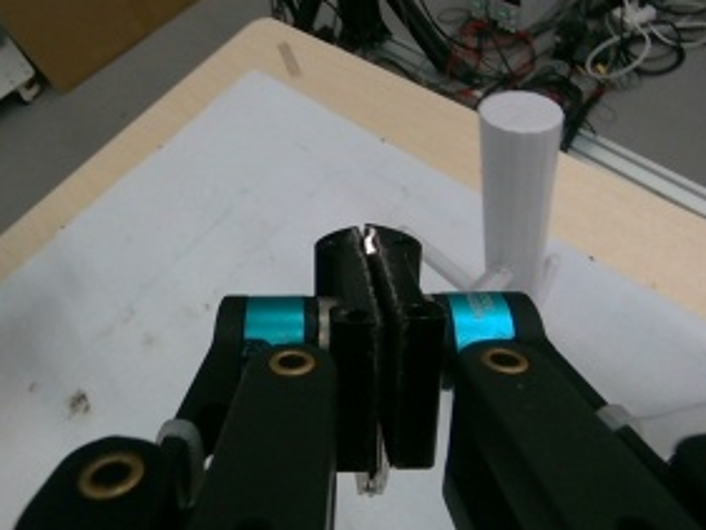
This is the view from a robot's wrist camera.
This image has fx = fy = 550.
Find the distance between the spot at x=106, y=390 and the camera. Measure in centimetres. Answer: Looks like 42.4cm.
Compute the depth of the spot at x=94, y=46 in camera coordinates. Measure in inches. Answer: Approximately 71.0in.
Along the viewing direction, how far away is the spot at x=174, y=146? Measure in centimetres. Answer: It's about 55.0cm away.
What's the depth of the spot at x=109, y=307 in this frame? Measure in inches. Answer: It's 18.3in away.
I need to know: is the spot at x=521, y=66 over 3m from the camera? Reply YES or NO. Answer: NO
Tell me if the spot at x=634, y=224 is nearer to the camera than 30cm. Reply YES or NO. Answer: NO
